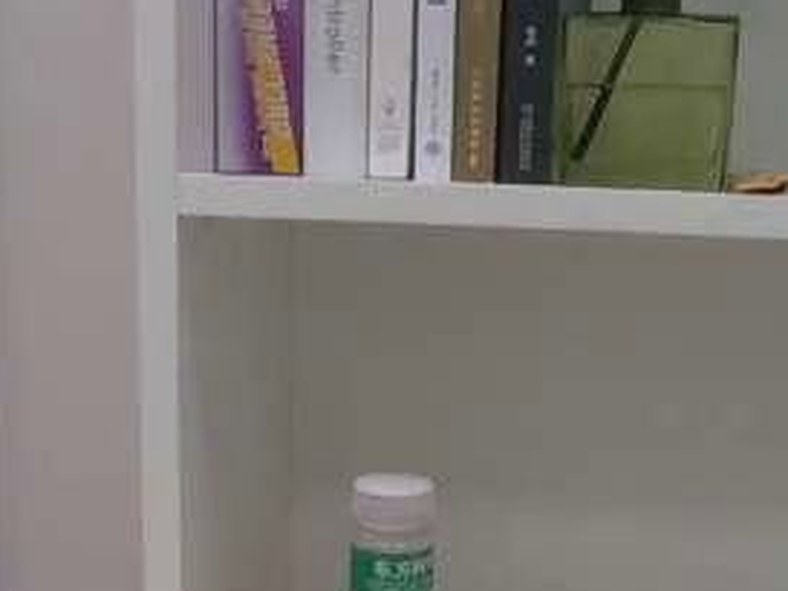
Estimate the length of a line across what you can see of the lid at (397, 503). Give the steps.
True size ≈ 3.8 cm
Edges: (353, 503), (434, 503)
Size in pixels = 434 - 353 = 81 px
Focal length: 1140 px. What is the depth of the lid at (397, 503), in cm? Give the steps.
Depth = focal length * true size / size in pixels = 1140 * 3.8 / 81 = 53.5 cm
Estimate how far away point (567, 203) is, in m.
0.482
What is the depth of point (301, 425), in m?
0.759
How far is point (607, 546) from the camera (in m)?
0.761
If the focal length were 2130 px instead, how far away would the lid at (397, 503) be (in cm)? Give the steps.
Depth = focal length * true size / size in pixels = 2130 * 3.8 / 81 = 99.9 cm
